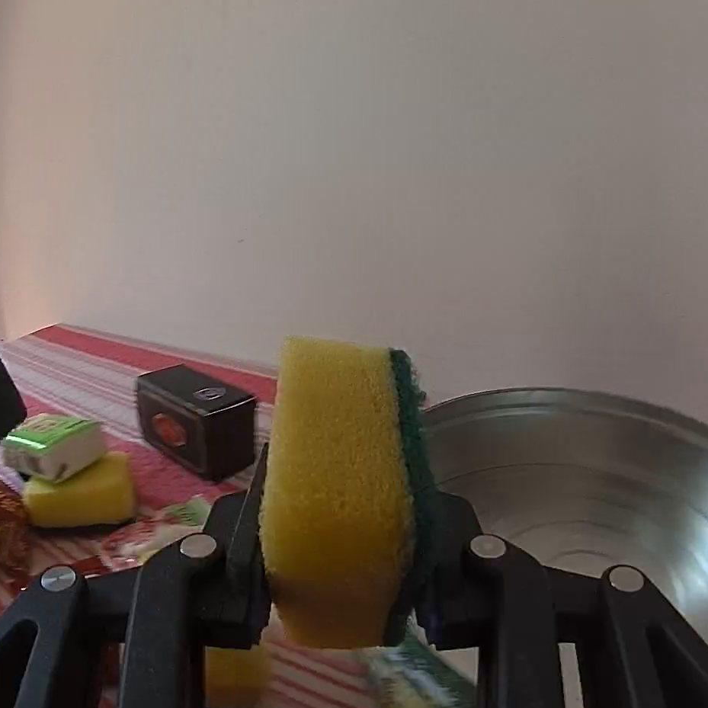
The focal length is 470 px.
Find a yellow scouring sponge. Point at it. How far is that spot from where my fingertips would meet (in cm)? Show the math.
Where the fingertips would meet: pixel (340, 465), depth ≈ 12.9 cm
Yellow scouring sponge: pixel (347, 503), depth ≈ 7.1 cm
Ahead = object depth − fingertip depth = 7.1 − 12.9 = -5.8 cm
Right of the fingertips ≈ 0.1 cm
Down from the fingertips ≈ -1.0 cm
Total distance = √(ahead² + right² + down²) = √((-5.8)² + 0.1² + (-1.0)²) = 5.9 cm
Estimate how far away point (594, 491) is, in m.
0.269
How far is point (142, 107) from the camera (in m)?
0.509
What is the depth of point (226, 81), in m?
0.460
